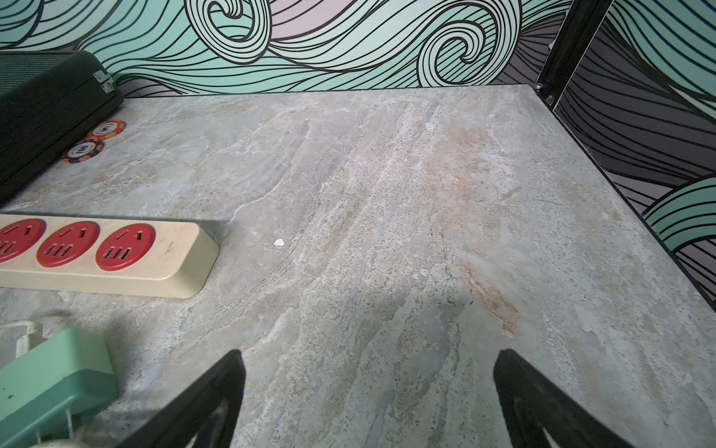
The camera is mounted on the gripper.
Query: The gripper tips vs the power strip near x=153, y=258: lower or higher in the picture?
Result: lower
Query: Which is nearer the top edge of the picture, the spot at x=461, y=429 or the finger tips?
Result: the finger tips
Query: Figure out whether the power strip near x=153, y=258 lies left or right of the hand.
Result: left
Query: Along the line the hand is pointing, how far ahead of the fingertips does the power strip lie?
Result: 84 mm
